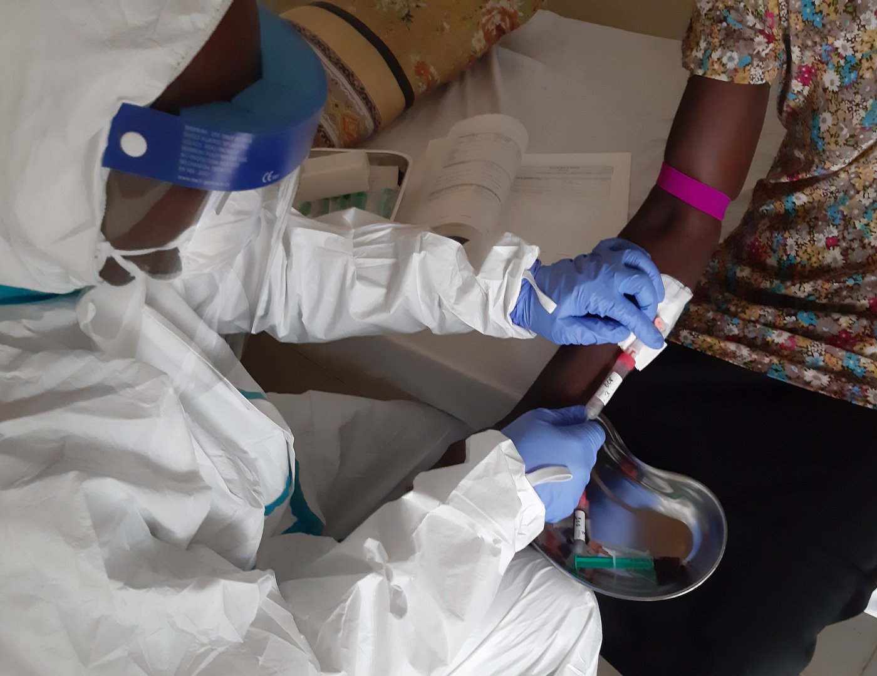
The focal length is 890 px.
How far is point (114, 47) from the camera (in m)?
0.499
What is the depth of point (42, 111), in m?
0.498
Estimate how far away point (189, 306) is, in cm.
68.5
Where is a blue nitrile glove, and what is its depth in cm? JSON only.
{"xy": [594, 297], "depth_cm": 76.1}
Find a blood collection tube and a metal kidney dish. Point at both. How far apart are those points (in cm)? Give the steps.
Blood collection tube: pixel (609, 384), depth ≈ 78.7 cm
Metal kidney dish: pixel (643, 525), depth ≈ 77.6 cm
Offset in the image plane ≈ 12.5 cm
Depth offset = 78.7 - 77.6 = 1.1 cm
Distance = √(offset in the image plane² + depth offset²) = √(12.5² + 1.1²) = 12.5 cm
